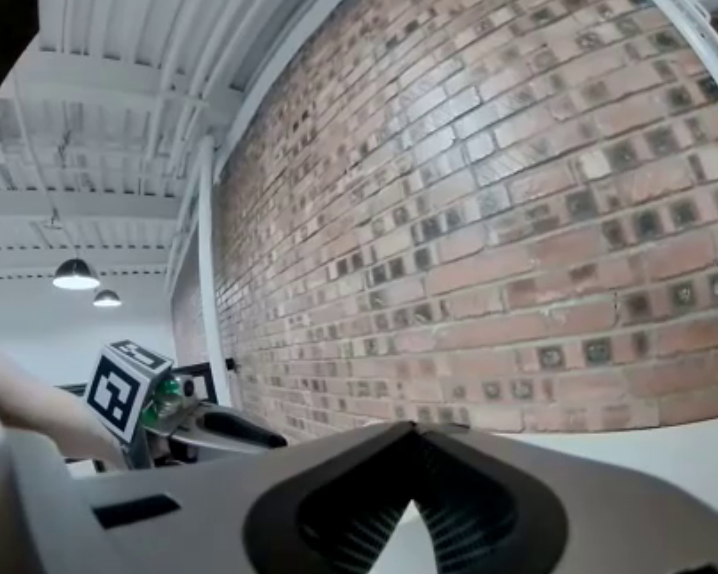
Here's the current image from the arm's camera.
At what distance from the camera does pixel [269, 260] appear? [centimeters] No need to be exact. Pixel [269, 260] appears at a camera distance of 124 cm.
Does pixel [279, 251] appear closer to the camera than pixel [423, 411] in this picture? (Y/N) N
What is the distance between pixel [587, 379] and pixel [459, 70], measured point to point? [centimeters] No need to be exact. Between pixel [587, 379] and pixel [459, 70], the distance is 70 cm.
